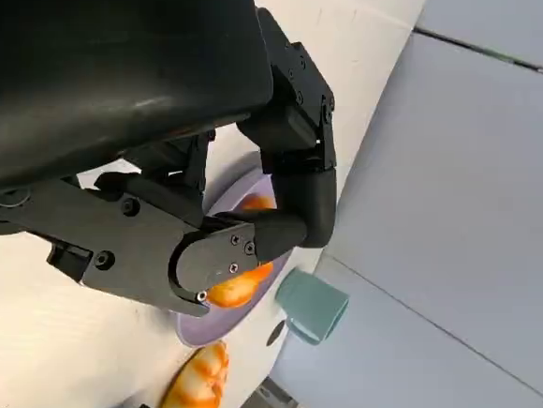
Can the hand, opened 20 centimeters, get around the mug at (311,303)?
Yes.
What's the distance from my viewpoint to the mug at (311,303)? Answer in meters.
0.512 meters from the camera.
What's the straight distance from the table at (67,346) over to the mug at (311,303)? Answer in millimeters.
Around 332 millimeters.
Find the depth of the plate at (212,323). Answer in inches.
14.5 inches, roughly.
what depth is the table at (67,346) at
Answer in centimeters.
About 24.0 centimeters from the camera.
